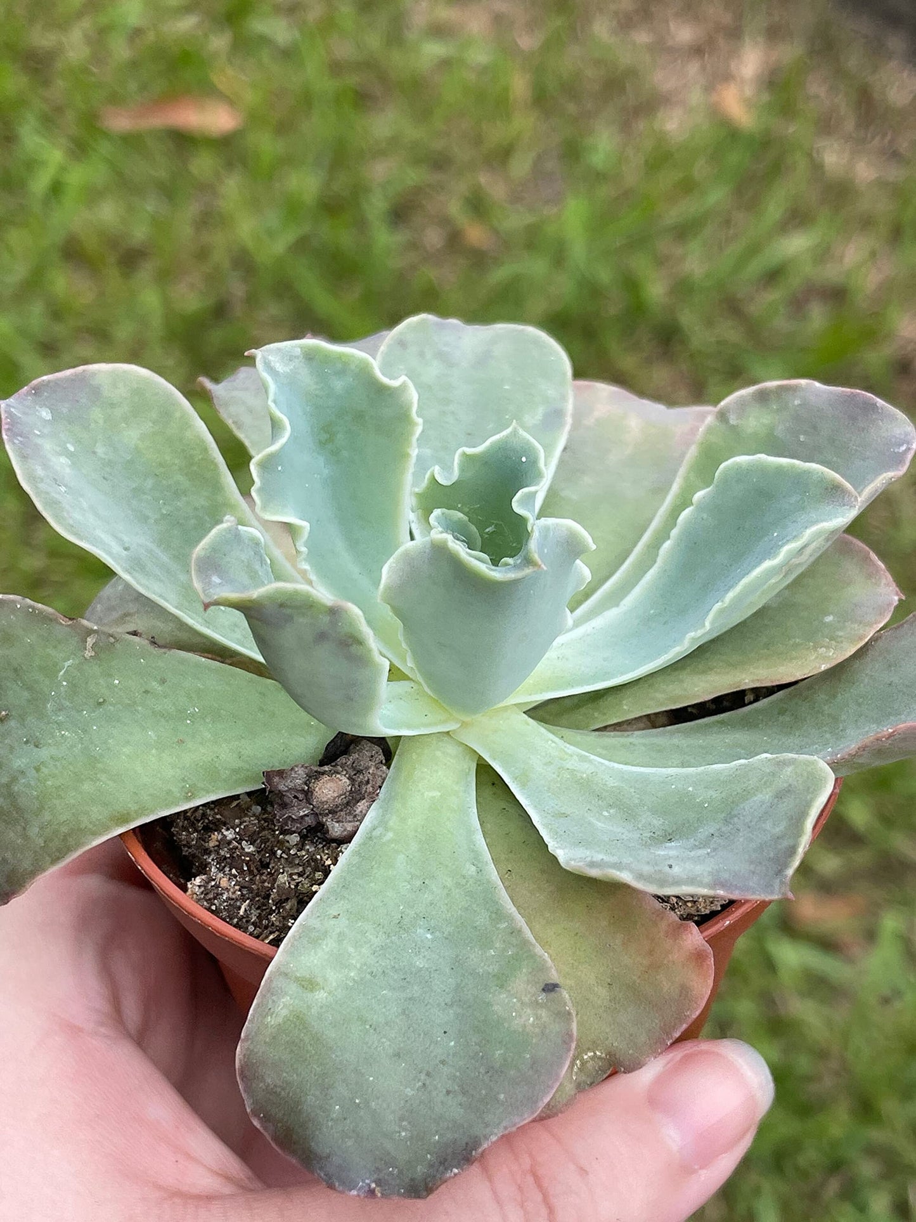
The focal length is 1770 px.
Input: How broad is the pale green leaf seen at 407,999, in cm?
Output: It's about 3.4cm across.
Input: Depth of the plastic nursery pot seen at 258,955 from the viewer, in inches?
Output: Roughly 8.0in from the viewpoint.
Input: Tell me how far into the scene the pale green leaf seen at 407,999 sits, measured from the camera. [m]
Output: I'd say 0.194m.
